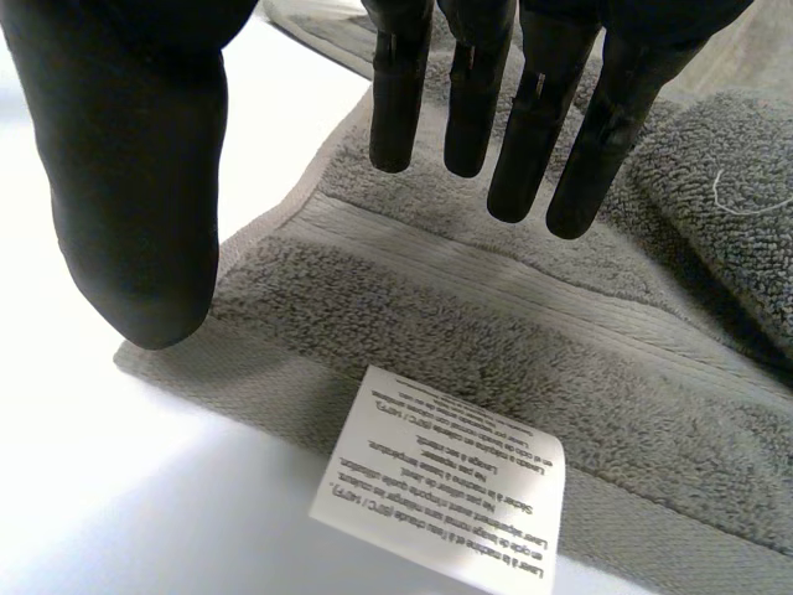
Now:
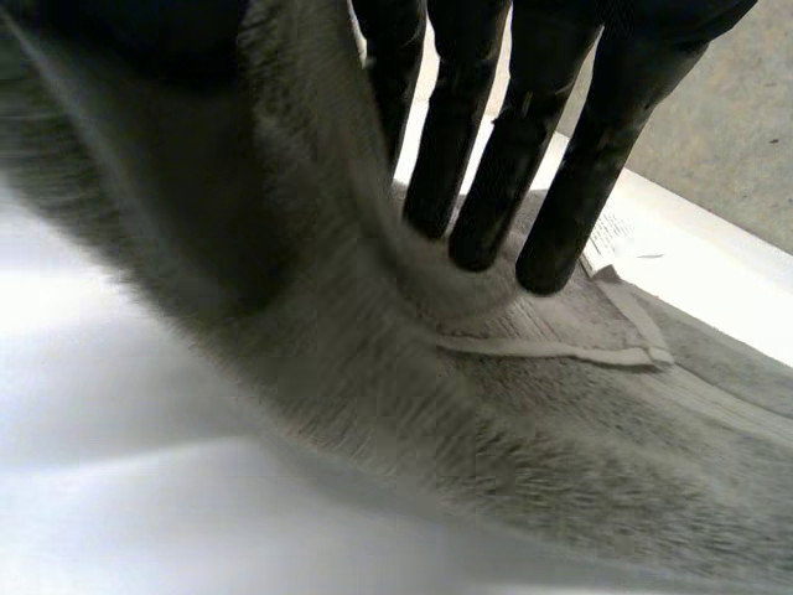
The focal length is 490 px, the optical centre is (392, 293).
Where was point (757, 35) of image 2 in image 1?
out of view
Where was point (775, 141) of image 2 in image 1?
out of view
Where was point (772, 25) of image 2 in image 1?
out of view
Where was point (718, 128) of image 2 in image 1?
out of view
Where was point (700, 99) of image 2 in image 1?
out of view
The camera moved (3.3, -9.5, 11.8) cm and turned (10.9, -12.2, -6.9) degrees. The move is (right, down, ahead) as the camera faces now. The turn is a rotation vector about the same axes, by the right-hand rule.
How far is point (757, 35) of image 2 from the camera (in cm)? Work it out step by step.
Same point in image 1: out of view, so can't triangulate
Depth by eye ~ 56.6 cm
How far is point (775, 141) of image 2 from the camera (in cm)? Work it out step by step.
Same point in image 1: out of view, so can't triangulate
Depth by eye ~ 55.6 cm
